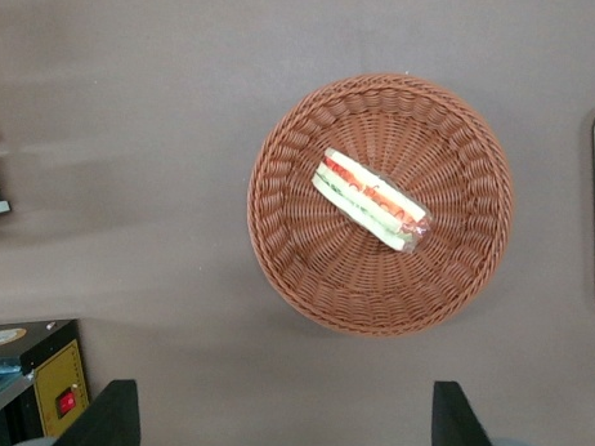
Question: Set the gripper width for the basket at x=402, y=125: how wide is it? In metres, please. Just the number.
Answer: 0.289

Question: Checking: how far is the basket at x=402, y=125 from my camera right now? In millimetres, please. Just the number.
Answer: 575

